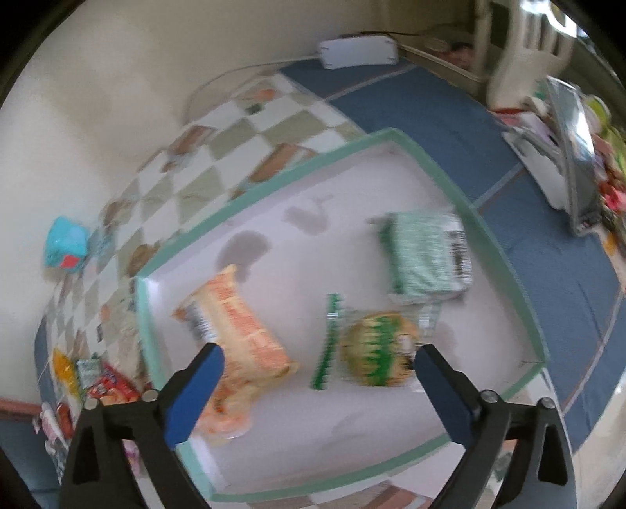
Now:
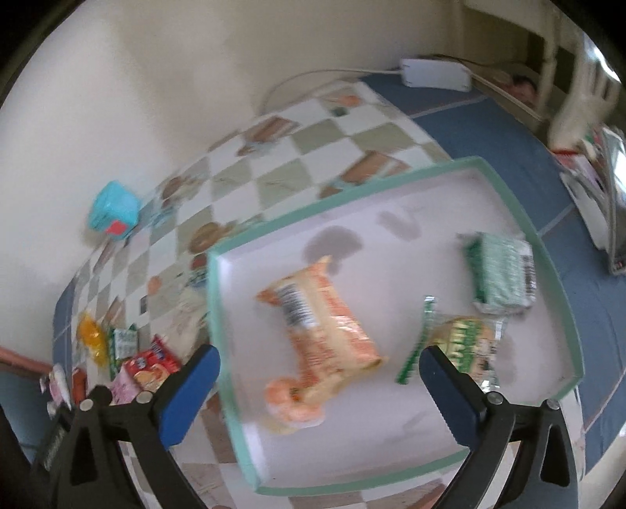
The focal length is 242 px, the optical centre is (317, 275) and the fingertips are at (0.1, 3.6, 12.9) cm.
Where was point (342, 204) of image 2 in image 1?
[247, 206]
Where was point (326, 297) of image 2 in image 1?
[228, 309]
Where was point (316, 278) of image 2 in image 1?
[216, 291]
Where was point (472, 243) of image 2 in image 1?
[385, 226]
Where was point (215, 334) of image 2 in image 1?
[149, 355]
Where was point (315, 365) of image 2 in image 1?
[224, 377]
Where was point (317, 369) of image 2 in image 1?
[228, 382]
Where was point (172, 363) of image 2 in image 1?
[125, 386]
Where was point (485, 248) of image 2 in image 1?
[398, 231]
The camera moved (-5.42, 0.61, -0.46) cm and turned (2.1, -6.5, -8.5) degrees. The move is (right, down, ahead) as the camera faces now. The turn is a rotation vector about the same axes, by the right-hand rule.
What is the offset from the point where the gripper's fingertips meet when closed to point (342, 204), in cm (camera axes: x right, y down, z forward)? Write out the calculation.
Same point in image 1: (247, 206)
Lens distortion: too large to triangulate
Estimated depth ≈ 21.2 cm
Right of the camera ≈ 2.3 cm
Down from the camera ≈ -6.5 cm
From the fingertips = (right, down, depth) − fingertips = (2.3, -6.5, 21.2) − (0.1, 3.6, 12.9) = (2.2, -10.1, 8.3) cm
Would closing now pinch that exact spot? no
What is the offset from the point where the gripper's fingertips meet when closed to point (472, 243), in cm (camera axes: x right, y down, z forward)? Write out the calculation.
Same point in image 1: (385, 226)
Lens distortion: too large to triangulate
Estimated depth ≈ 16.5 cm
Right of the camera ≈ 12.5 cm
Down from the camera ≈ -2.6 cm
From the fingertips = (right, down, depth) − fingertips = (12.5, -2.6, 16.5) − (0.1, 3.6, 12.9) = (12.4, -6.2, 3.6) cm
Would closing now pinch that exact spot? no
